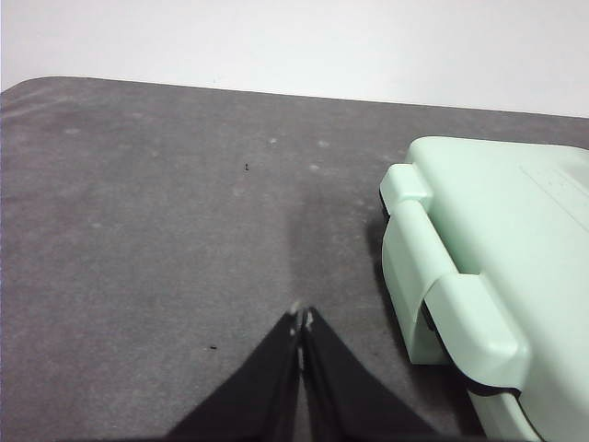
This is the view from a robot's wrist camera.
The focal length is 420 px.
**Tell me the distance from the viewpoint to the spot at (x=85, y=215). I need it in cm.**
approx. 35.1 cm

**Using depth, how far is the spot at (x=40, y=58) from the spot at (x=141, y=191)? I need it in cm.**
approx. 40.5 cm

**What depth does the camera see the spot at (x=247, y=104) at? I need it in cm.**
approx. 63.0 cm

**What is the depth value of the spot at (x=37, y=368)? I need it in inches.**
approx. 9.0 in

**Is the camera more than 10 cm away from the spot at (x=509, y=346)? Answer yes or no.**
yes

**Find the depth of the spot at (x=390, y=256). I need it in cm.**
approx. 28.0 cm

